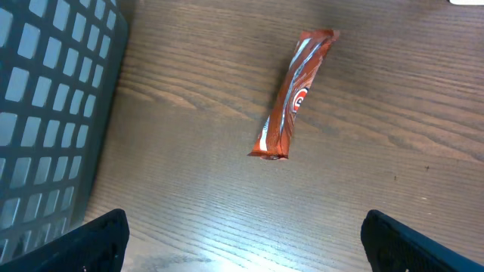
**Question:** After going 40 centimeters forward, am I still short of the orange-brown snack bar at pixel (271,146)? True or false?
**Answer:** false

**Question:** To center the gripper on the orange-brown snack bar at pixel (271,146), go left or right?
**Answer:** My answer: right.

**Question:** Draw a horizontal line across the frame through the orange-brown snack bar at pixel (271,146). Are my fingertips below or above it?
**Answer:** The fingertips appear below the orange-brown snack bar at pixel (271,146) in the frame.

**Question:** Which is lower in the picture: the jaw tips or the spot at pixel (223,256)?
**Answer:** In the picture, the spot at pixel (223,256) appears lower than the jaw tips.

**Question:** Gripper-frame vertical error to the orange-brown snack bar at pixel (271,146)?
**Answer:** Shift 5.5 centimeters down.

